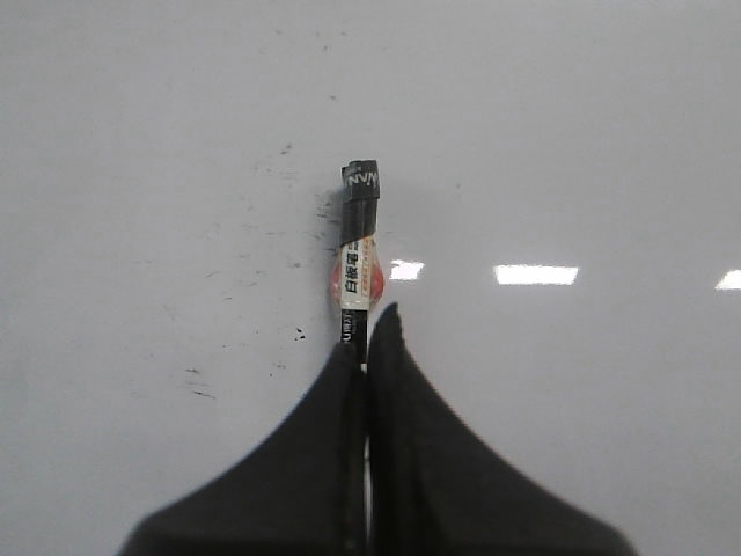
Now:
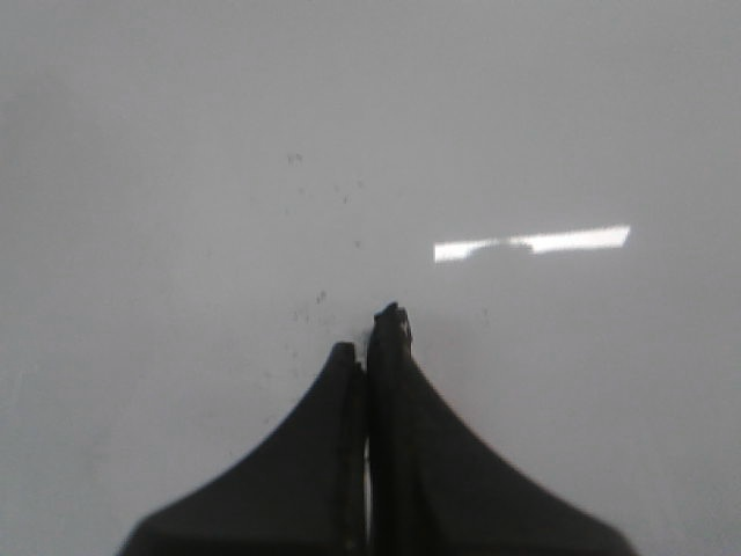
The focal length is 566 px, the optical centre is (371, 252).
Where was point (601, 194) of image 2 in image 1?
[588, 79]
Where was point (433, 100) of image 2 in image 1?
out of view
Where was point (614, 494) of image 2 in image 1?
[568, 385]
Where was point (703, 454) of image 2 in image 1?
[663, 353]
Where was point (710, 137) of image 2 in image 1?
[700, 38]
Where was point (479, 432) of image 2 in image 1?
[437, 308]
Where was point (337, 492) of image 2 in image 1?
on the gripper
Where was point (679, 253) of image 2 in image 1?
[658, 148]
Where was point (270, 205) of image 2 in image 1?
[243, 44]
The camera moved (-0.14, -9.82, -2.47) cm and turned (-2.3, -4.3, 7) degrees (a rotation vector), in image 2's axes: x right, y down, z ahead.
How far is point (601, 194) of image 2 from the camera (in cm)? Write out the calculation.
In image 1: (588, 79)
Lens distortion: small
Corrected for the turn = (588, 79) rotated by (2.3, 4.3, -7) degrees = (616, 19)
Disparity in y = 19 - 194 = -175 px
Pixels from centre = 19 - 252 = -233 px
Depth = (focal length × move down - pixels from centre × move ahead) / disparity = (566 × (-9.82) - (-233) × (-2.47)) / (-175) = (-5558.12 - 575.51) / (-175) = -6133.63 / (-175) = 35.0 cm
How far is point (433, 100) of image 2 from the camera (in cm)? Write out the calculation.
In image 1: out of view, so can't triangulate
Depth ≈ 36.2 cm
